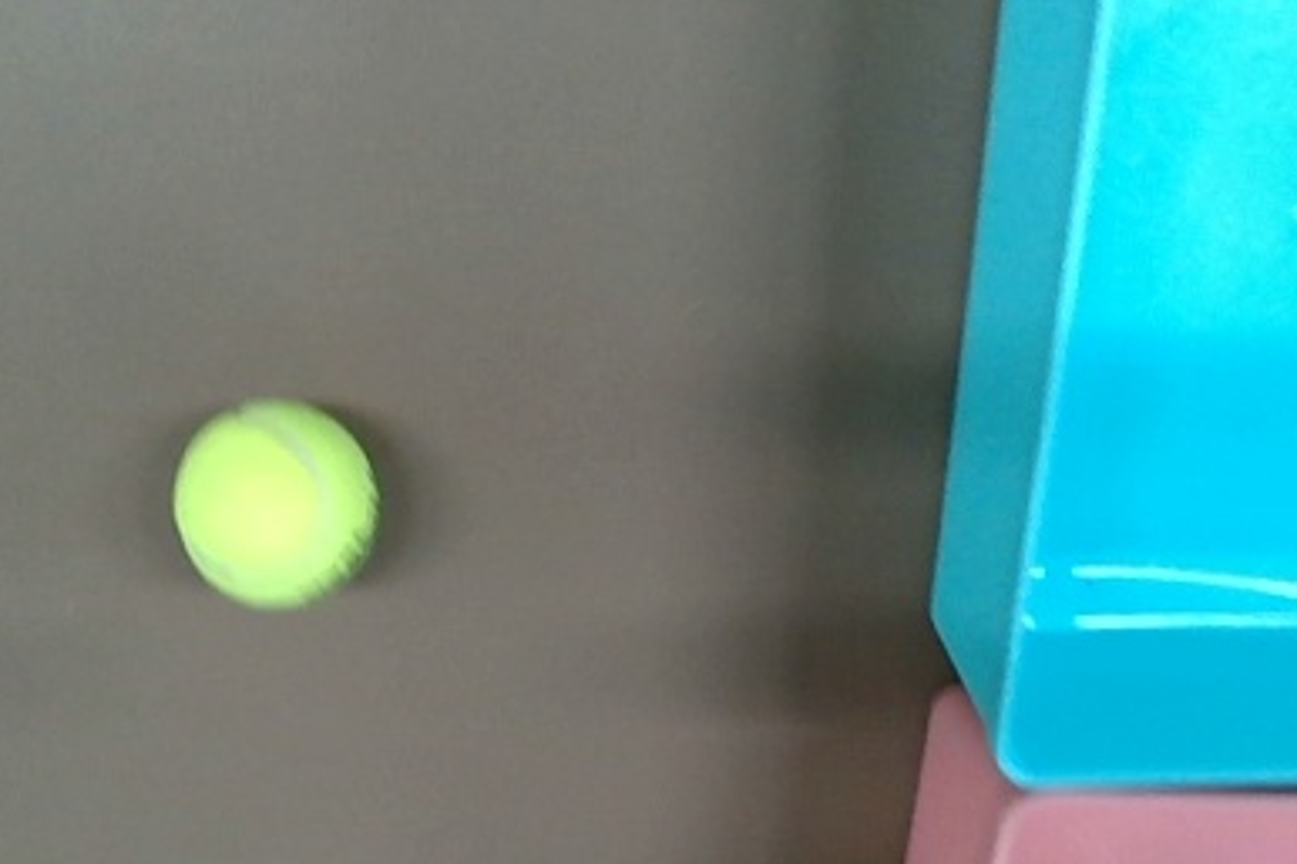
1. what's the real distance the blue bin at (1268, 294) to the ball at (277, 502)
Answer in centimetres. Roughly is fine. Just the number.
34
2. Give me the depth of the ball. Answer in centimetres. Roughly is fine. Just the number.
41
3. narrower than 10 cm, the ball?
Yes.
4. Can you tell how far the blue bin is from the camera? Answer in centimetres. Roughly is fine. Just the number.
44
